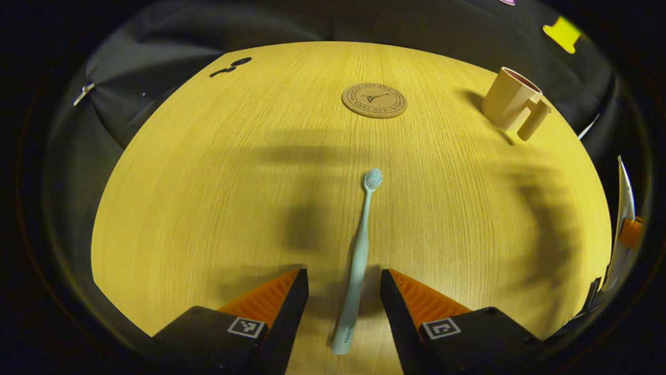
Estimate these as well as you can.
Operator: Tell me the distance from the viewpoint to the round cork coaster. Use cm.
Robot: 24.4 centimetres
Operator: Judging from the image, how far is point (269, 206) from point (247, 123) in cm?
Robot: 13.2 centimetres
Operator: Range to the yellow wooden desktop at (208, 196) in cm?
Robot: 17.3 centimetres
Operator: is there a pale green toothbrush here
(yes/no)
Robot: yes
Operator: Could you figure out which of point (404, 110) and point (345, 325) is farther away?
Robot: point (404, 110)
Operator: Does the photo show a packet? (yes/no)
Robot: no
